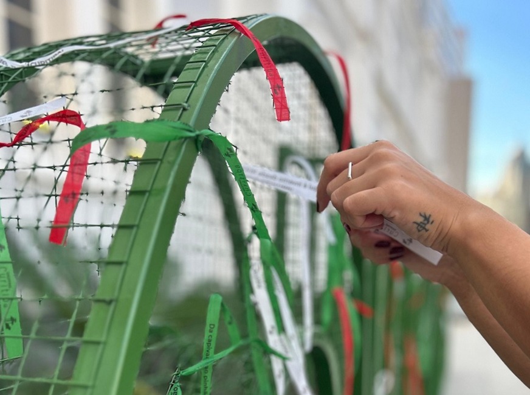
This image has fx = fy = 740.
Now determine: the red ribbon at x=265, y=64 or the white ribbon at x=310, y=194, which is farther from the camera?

the white ribbon

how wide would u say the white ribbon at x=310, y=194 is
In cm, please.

1.5 cm

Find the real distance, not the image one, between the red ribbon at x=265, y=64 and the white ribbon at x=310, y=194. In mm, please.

169 mm

